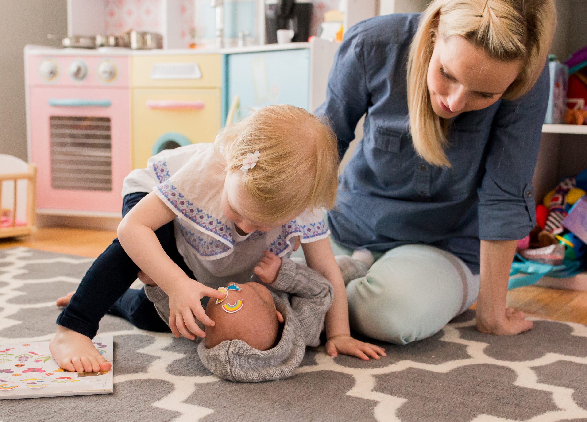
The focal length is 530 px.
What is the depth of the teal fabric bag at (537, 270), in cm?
150.4
